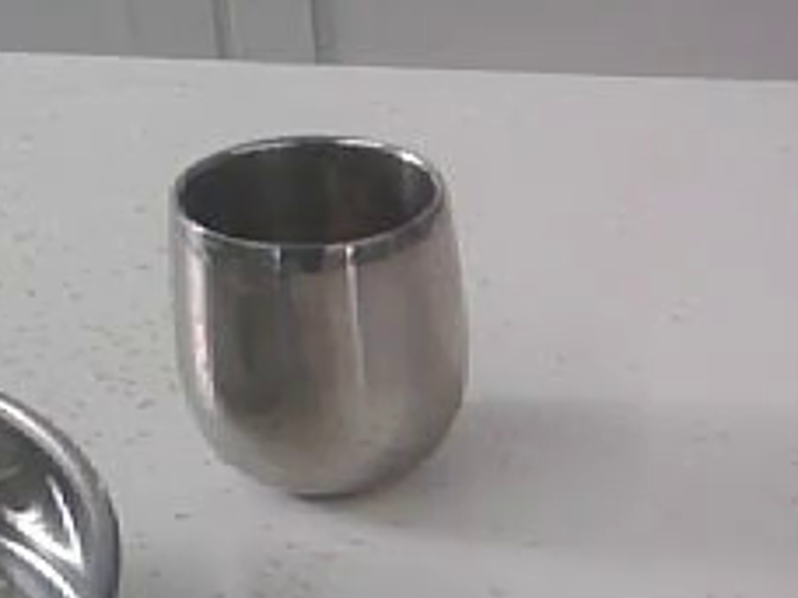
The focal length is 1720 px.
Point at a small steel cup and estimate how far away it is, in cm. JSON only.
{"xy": [320, 267], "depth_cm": 40.2}
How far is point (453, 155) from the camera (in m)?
0.632
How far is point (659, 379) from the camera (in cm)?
50.1
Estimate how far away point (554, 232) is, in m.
0.581
